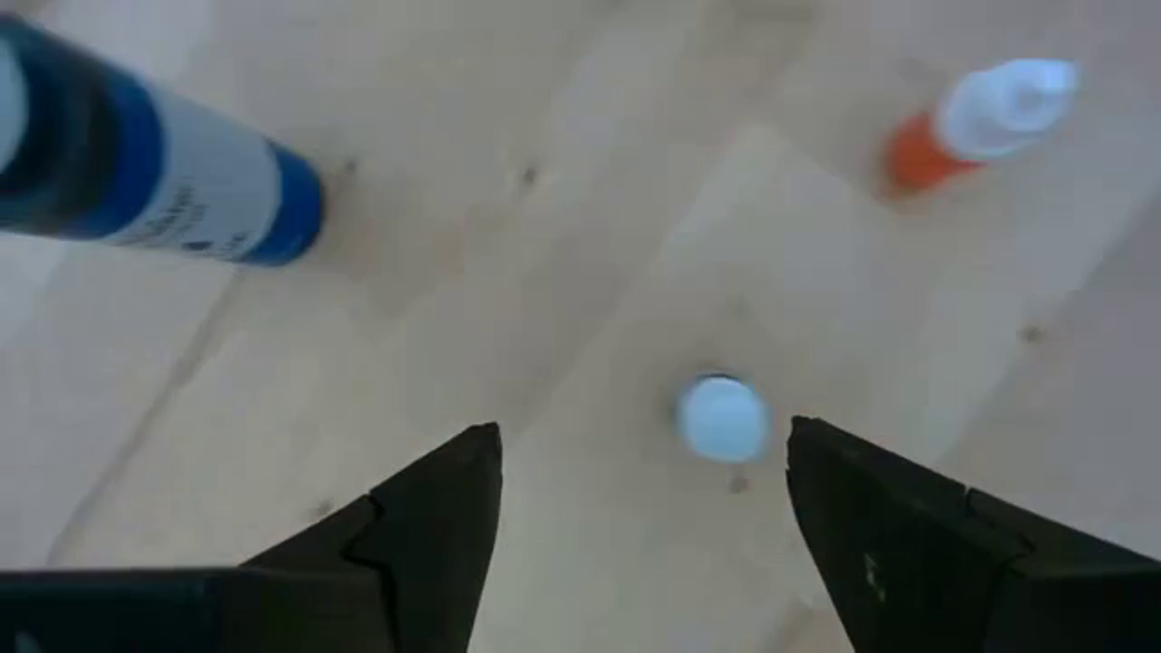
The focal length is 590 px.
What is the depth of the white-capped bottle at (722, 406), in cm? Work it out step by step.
True span: about 2.0 cm
Edge pixels: (722, 376), (722, 463)
Apparent span = 463 - 376 = 87 px
Depth = focal length * true span / apparent span = 590 * 2.0 / 87 = 13.6 cm
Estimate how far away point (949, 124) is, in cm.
12.3
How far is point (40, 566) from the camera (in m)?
0.17
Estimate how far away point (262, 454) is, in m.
0.17
